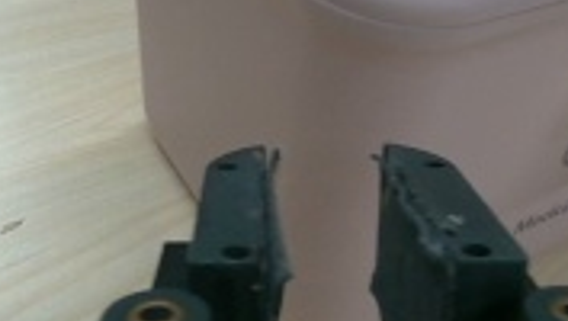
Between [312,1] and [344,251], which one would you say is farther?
[344,251]

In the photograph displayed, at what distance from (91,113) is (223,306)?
0.252 metres

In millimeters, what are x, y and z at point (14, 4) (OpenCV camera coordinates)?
(-147, -85, 375)

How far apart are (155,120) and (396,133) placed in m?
0.141

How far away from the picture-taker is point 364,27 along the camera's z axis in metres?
0.151

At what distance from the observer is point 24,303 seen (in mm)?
234

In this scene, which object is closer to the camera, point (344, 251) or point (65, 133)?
point (344, 251)

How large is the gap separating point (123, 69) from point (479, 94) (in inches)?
8.34

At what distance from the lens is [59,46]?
350 mm

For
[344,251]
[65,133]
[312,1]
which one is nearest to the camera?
[312,1]

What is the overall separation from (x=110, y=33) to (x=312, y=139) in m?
0.218

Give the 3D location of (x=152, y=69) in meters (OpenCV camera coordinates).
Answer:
(-0.051, -0.035, 0.269)

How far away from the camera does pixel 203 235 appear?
80 millimetres

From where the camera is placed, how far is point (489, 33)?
0.157 meters

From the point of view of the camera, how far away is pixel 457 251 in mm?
76

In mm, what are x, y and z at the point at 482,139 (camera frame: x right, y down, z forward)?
(54, -6, 190)

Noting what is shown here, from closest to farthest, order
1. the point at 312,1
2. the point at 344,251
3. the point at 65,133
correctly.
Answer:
the point at 312,1, the point at 344,251, the point at 65,133

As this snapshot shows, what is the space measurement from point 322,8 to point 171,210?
141mm

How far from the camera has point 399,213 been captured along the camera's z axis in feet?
0.298

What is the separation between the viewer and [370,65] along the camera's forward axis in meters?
0.158

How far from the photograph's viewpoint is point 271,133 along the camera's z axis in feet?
0.643

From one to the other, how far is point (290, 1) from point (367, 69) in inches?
0.97
